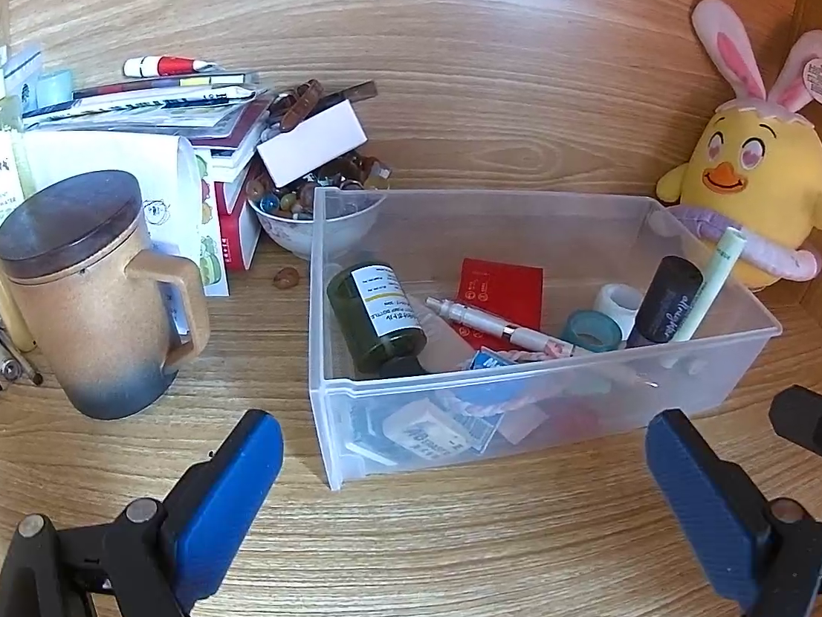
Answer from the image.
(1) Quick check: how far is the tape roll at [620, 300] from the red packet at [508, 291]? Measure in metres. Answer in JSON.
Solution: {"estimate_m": 0.081}
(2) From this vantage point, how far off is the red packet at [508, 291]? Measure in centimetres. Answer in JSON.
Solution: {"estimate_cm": 29.8}
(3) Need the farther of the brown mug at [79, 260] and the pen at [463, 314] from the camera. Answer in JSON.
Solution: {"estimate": "pen"}
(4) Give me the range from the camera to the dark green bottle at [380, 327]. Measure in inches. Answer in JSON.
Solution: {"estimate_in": 9.0}
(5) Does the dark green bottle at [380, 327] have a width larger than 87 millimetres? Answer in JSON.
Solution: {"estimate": false}
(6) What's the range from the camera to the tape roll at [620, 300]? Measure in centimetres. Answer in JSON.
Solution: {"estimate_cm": 30.7}
